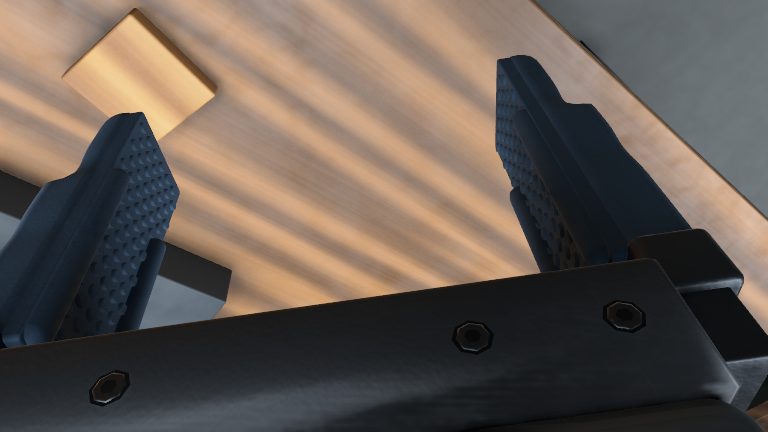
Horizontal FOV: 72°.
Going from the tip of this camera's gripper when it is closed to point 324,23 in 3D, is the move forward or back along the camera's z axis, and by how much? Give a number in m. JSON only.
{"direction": "forward", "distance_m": 0.202}

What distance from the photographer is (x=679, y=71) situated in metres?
1.199

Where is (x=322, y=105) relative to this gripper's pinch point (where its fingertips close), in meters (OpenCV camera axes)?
(-0.029, -0.056, 0.240)

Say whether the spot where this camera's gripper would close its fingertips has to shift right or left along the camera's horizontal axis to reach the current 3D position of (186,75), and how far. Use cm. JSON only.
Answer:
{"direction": "left", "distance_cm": 11.5}

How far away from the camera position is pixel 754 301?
1.903 feet

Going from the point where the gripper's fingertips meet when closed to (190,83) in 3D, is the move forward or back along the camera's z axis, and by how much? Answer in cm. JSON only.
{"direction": "forward", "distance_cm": 20.6}

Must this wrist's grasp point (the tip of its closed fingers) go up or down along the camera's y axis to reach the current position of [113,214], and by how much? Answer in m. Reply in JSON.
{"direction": "down", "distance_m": 0.024}

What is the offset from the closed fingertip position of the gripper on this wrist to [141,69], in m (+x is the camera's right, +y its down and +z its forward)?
(-0.143, -0.071, 0.198)

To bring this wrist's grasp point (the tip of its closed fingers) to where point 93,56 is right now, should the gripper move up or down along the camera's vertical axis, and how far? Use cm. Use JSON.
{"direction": "up", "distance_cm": 7.7}

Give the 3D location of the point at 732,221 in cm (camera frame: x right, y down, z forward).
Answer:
(32.6, 0.5, 50.0)

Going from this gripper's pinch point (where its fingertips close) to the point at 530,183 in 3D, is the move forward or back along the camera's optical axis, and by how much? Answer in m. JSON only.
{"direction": "back", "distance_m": 0.027}

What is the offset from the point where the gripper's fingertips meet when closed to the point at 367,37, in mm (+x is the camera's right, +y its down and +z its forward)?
(4, -96, 210)

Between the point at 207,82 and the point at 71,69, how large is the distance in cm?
8.4

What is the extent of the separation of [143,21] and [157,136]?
0.264ft

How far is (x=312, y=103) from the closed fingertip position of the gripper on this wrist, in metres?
0.248

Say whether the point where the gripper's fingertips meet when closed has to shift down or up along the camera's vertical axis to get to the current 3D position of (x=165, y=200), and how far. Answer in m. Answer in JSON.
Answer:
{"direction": "down", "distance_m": 0.020}

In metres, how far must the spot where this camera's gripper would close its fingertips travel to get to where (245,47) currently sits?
0.239

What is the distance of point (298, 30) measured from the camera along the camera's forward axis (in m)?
0.354

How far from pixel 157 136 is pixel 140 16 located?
83mm

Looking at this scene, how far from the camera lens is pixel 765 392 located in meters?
2.023
